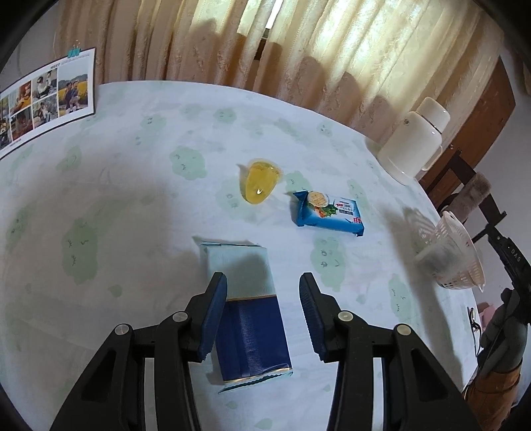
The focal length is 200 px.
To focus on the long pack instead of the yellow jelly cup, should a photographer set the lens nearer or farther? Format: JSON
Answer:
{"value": "nearer"}
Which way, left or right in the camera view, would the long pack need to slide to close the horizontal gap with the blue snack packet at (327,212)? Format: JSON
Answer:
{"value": "right"}
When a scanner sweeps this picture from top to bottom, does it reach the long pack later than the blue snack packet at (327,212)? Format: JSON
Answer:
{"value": "yes"}
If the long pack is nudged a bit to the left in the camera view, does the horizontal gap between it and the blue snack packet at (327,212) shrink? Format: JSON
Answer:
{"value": "no"}
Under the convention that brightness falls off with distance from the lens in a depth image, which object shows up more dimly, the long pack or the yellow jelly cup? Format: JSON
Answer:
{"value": "the yellow jelly cup"}
